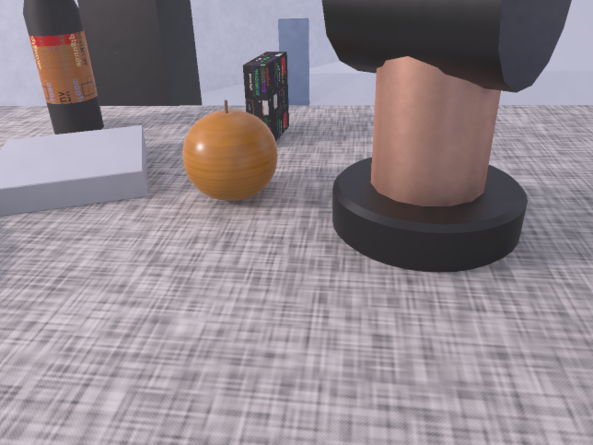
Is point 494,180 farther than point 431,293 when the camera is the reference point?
Yes

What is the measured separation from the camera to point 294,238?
36.4 centimetres

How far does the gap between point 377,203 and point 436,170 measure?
42mm

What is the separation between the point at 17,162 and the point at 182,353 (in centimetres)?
29.9

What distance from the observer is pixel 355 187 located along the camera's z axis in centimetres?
35.5

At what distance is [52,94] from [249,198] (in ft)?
1.021

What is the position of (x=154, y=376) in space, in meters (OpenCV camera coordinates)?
(-0.071, 0.077, 0.246)

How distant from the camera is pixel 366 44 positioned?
0.302 m

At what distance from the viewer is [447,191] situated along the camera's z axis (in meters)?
0.321

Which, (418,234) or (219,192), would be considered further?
(219,192)

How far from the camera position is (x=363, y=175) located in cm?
37.4

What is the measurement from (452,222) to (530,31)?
0.367ft

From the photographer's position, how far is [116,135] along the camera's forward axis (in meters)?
0.509

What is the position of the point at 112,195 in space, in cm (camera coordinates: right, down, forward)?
(-15.9, -2.3, 42.5)

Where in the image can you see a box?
[268, 90]

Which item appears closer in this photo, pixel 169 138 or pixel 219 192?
pixel 219 192

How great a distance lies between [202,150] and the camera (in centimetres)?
38.0

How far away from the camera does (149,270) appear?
330 mm
